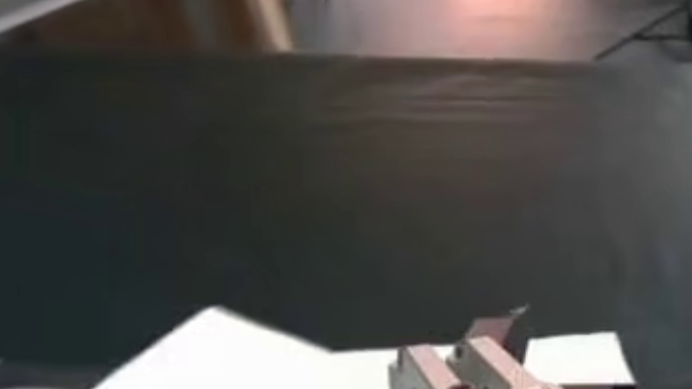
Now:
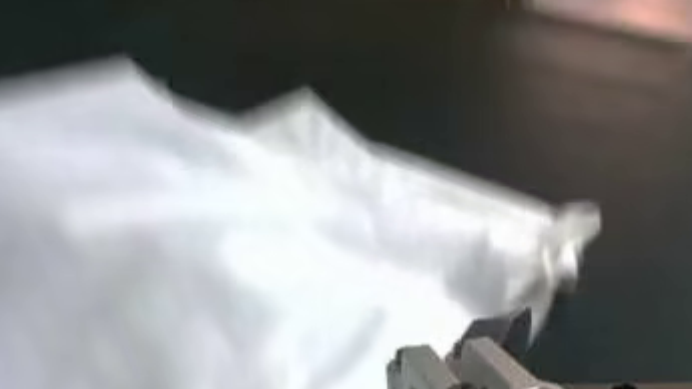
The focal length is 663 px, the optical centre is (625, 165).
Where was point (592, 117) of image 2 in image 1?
[174, 179]
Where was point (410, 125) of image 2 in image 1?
out of view
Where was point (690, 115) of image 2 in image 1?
[296, 148]
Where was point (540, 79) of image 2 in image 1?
[131, 144]
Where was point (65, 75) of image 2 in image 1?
out of view
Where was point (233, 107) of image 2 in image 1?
out of view
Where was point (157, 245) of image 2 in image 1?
out of view
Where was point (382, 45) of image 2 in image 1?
out of view
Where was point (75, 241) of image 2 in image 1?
out of view
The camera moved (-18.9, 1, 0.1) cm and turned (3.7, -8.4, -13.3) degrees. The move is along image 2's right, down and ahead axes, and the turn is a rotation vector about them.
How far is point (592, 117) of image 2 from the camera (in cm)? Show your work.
Same point in image 1: (174, 179)
Lens distortion: small
With the camera's turn undone = (174, 179) rotated by (-3.7, 8.4, 13.3) degrees = (307, 134)
Shift in x = 307 − 592 = -285 px
Pixels from centre = 307 − 625 = -318 px
Depth = (focal length × move right − pixels from centre × move ahead) / shift = (663 × (-18.9) − (-318) × 0.1) / (-285) = (-12530.7 − (-31.8)) / (-285) = -12498.9 / (-285) = 43.9 cm
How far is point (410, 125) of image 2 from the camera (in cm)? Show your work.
Same point in image 1: out of view, so can't triangulate
Estimated depth ≈ 39.5 cm
